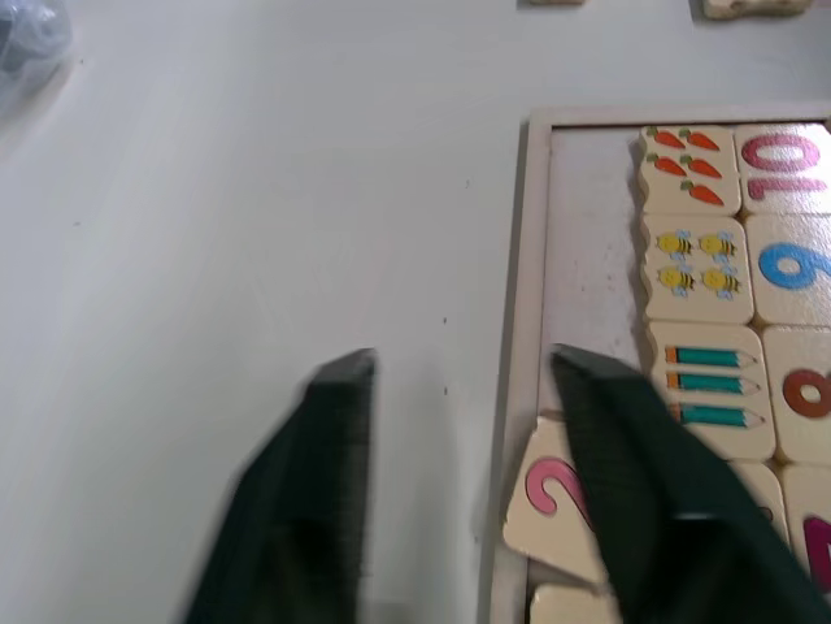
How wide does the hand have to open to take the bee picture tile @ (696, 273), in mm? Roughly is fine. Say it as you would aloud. Twenty-nine millimetres
